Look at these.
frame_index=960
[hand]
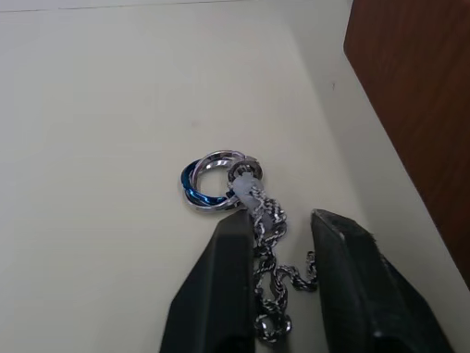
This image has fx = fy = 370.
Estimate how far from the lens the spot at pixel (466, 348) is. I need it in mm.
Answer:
79
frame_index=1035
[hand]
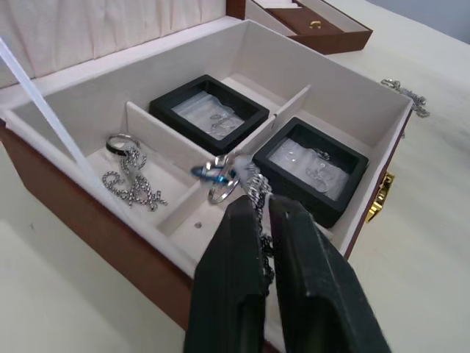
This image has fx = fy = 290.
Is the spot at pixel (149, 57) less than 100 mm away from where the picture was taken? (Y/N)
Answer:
N
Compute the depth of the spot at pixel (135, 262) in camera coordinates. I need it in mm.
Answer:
126
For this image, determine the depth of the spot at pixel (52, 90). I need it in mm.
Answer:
146
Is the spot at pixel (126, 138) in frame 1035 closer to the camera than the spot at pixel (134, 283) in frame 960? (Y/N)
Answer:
N
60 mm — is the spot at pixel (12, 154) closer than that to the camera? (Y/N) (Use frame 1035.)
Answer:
N
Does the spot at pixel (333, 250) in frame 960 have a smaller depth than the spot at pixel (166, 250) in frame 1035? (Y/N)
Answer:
Y
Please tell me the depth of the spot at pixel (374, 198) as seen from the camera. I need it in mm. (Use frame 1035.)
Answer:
155
